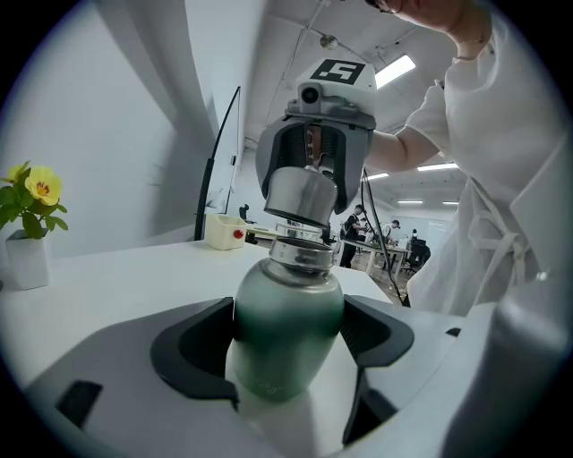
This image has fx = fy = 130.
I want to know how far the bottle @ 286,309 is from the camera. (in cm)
7.4 centimeters
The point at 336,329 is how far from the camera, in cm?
8.2 centimeters
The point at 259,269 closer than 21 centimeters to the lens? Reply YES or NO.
YES
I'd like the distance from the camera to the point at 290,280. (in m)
0.080 meters
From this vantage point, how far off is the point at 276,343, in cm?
7.2 centimeters
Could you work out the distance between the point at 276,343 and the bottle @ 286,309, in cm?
2.7 centimeters
